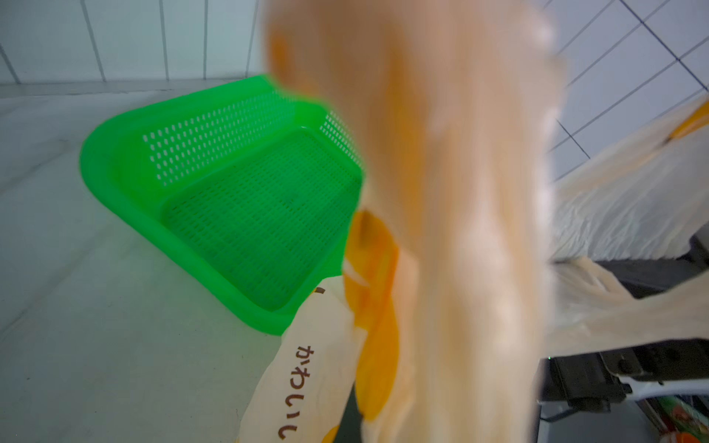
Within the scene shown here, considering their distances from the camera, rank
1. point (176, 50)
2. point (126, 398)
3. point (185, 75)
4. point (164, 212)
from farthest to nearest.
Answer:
point (185, 75) → point (176, 50) → point (164, 212) → point (126, 398)

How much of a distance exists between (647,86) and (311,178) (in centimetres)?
62.3

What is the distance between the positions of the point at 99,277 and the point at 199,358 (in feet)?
0.39

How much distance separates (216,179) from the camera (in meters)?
0.34

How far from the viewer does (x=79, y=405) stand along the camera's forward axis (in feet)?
0.66

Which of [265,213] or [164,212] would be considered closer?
[164,212]

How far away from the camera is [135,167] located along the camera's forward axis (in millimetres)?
244

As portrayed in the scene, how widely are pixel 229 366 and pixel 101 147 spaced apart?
8.70 inches

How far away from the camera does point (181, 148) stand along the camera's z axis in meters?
0.29

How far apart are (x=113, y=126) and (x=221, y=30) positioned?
27.2cm

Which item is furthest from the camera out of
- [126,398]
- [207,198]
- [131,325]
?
[207,198]

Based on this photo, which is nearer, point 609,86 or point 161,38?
point 161,38

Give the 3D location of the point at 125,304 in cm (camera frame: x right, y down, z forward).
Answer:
(-23.4, 7.4, 24.1)

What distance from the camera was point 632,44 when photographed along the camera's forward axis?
43.9 cm

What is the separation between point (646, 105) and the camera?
45.5 centimetres

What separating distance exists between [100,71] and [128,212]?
0.28 m

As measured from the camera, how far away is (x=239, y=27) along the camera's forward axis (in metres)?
0.41

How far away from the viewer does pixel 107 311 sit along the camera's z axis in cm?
23.2

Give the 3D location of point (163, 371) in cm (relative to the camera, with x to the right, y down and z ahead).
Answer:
(-19.1, 13.0, 23.2)

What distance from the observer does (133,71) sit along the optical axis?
0.36 m

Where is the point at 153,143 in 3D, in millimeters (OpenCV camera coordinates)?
(-220, -76, 256)

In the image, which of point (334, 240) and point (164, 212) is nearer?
point (164, 212)

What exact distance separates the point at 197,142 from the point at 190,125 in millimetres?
24
